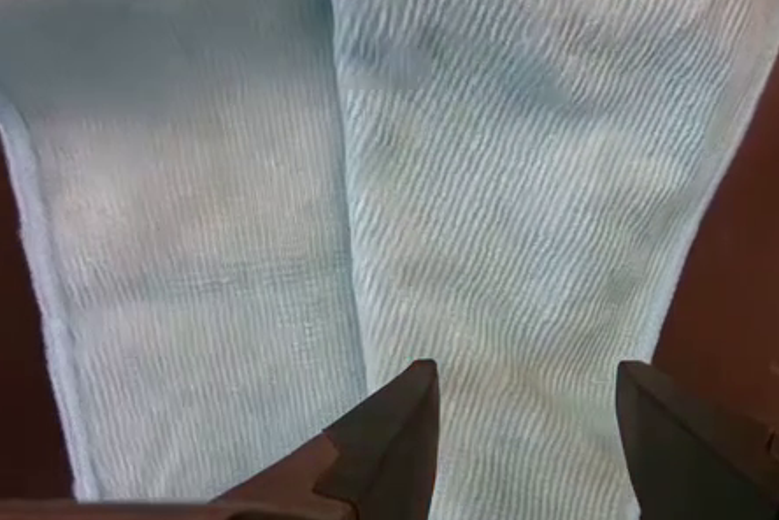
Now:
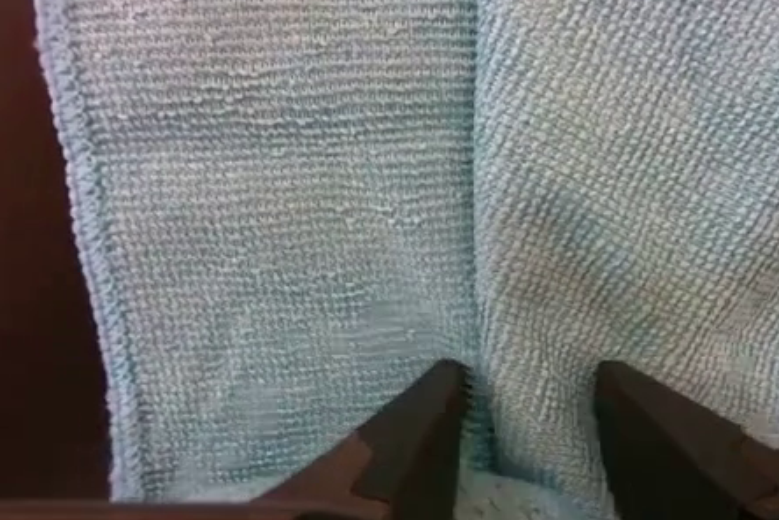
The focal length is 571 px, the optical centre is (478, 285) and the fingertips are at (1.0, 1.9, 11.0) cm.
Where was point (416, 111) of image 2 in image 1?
[309, 266]
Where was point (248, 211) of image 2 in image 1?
[185, 345]
